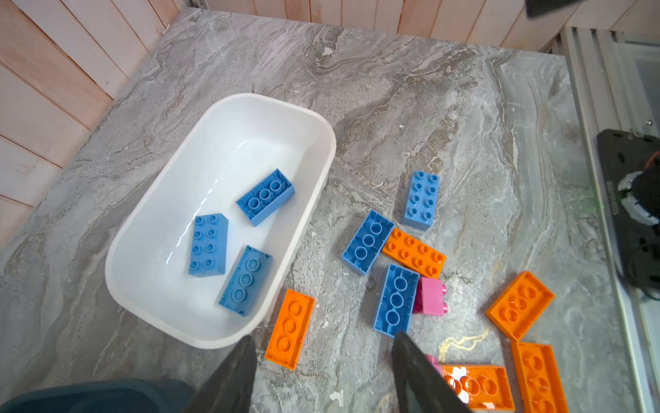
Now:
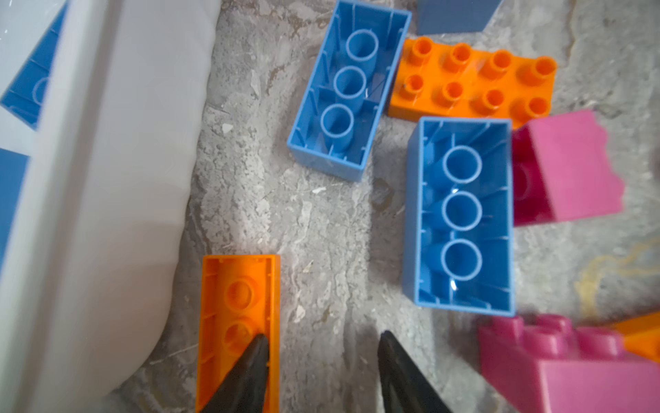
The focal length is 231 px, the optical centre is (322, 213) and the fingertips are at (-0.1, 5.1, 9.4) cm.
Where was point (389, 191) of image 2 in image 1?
[374, 284]
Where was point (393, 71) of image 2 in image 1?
[386, 239]
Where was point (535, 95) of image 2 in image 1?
[434, 266]
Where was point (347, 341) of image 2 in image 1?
[343, 342]
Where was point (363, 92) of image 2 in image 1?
[372, 245]
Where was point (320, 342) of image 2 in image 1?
[331, 339]
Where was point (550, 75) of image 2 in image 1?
[441, 261]
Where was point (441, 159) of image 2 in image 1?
[394, 279]
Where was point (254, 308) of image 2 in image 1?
[299, 316]
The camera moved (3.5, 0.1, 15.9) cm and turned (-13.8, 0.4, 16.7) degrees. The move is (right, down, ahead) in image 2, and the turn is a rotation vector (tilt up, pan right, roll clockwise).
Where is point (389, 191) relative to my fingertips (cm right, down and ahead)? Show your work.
Match in image 1: (374, 284)
Lens distortion: small, but non-square pixels can throw off triangulation
Estimated depth ≈ 10.8 cm
Right of the camera = (x - centre x) * depth / focal length = (389 - 322) * 10.8 / 231 = 3.1 cm
Down from the camera = (y - centre y) * depth / focal length = (191 - 213) * 10.8 / 231 = -1.0 cm
From the fingertips = (right, down, depth) - fingertips = (3.1, -1.0, 10.8) - (-0.1, 5.1, 9.4) = (3.2, -6.1, 1.4) cm
Would closing now pinch that exact spot? no
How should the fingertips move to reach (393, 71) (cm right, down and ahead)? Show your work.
Match in image 1: (386, 239)
Lens distortion: small, but non-square pixels can throw off triangulation
Estimated depth ≈ 8.9 cm
Right of the camera ≈ 2.7 cm
Down from the camera ≈ -5.1 cm
From the fingertips = (right, down, depth) - fingertips = (2.7, -5.1, 8.9) - (-0.1, 5.1, 9.4) = (2.8, -10.2, -0.5) cm
Would closing now pinch that exact spot? no
